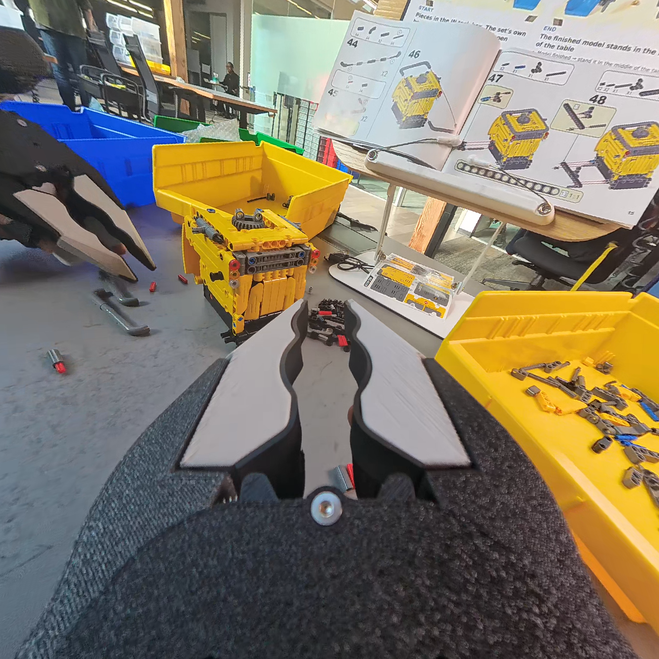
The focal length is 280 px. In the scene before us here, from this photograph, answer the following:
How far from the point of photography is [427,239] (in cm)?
253.7

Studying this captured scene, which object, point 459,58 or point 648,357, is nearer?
point 459,58

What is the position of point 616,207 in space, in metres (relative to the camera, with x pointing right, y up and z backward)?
(0.269, 0.115, -0.259)

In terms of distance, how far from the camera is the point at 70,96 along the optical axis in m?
2.110

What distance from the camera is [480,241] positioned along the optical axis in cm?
353.5

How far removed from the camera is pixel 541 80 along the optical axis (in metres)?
0.275

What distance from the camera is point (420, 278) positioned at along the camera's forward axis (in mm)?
459

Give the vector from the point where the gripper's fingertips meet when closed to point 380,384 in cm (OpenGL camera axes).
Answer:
(1.5, -3.1, 6.8)

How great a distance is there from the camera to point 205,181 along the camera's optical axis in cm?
47.4

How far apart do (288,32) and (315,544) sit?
6.453m

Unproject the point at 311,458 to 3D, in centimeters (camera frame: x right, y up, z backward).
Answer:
(-1.3, -9.3, -20.0)

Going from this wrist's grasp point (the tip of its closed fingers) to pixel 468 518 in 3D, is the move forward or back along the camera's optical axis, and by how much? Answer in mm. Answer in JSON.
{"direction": "back", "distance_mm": 99}

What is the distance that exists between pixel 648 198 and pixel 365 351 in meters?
0.340

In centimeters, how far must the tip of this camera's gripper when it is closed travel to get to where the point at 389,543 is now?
11.8

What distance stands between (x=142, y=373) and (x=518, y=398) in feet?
1.170

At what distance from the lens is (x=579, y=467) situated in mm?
235

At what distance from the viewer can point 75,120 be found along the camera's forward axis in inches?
19.99

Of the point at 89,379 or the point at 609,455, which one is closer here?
the point at 89,379

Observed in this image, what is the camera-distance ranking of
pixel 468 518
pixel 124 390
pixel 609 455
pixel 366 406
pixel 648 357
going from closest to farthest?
pixel 468 518
pixel 366 406
pixel 124 390
pixel 609 455
pixel 648 357

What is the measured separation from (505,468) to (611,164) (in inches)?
13.93

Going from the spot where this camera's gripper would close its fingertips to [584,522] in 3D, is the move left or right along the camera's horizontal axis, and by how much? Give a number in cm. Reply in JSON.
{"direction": "right", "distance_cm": 15.3}

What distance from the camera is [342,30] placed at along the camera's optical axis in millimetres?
3819

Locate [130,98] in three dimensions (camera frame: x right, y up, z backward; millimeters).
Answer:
(-1361, 1582, -1893)

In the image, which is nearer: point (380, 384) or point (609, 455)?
point (380, 384)

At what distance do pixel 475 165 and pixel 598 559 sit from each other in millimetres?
340

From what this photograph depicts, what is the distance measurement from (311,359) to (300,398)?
0.050 meters

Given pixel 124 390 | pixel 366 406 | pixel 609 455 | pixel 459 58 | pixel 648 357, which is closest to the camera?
pixel 366 406
